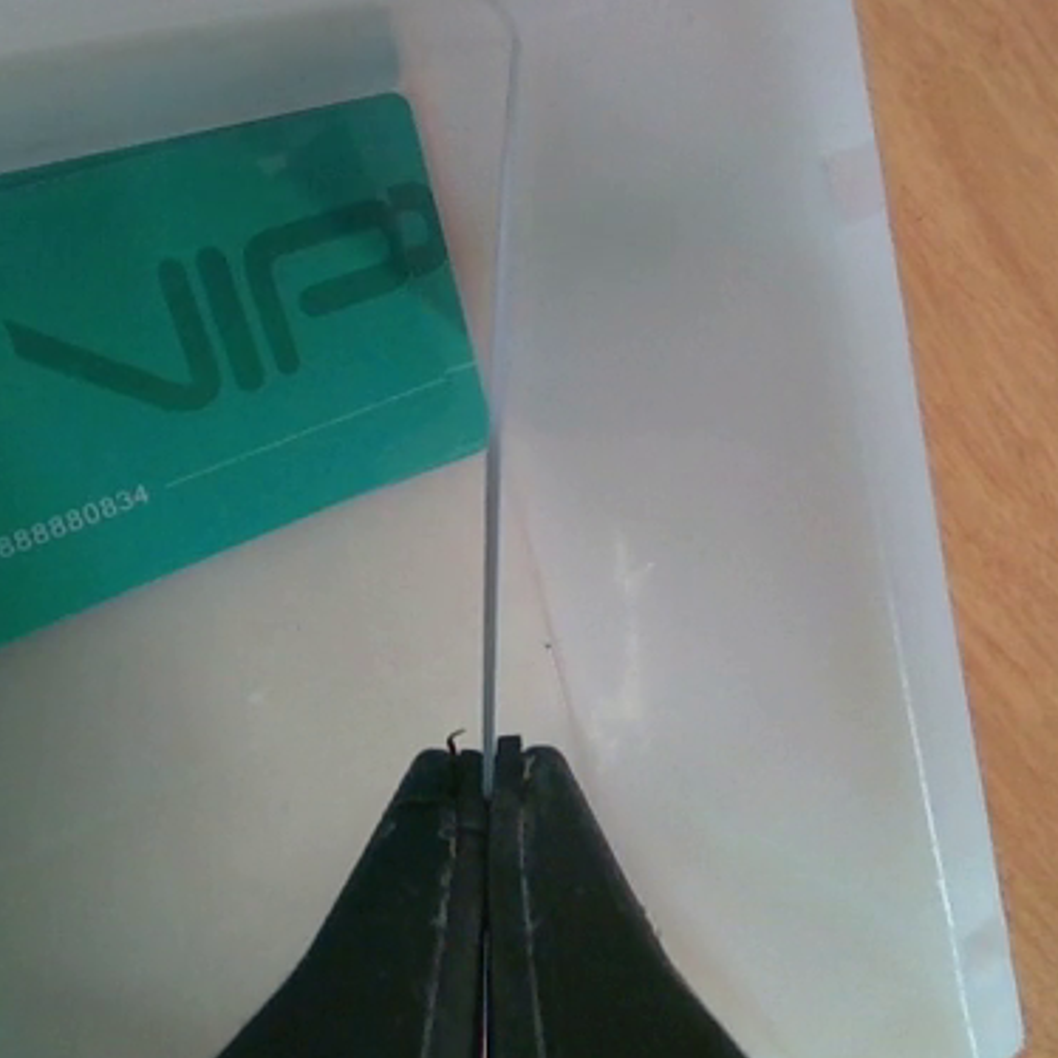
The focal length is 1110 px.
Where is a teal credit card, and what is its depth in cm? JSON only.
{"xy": [52, 386], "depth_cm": 14.3}
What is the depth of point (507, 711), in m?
0.185
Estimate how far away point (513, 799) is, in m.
0.081
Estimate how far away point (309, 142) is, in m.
0.157
